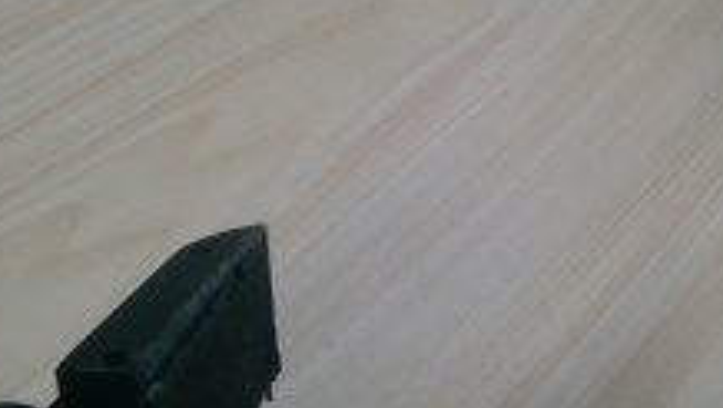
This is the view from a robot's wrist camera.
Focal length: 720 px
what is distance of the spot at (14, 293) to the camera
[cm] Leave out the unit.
17.0
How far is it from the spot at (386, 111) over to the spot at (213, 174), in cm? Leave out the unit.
4.7
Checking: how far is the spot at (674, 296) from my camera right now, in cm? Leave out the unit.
15.8
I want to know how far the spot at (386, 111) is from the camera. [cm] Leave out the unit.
19.6
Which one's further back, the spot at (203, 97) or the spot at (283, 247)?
spot at (203, 97)
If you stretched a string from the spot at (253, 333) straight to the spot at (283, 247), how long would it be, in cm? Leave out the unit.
7.9
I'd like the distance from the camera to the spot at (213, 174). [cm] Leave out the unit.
18.6
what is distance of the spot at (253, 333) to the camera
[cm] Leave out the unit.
9.4
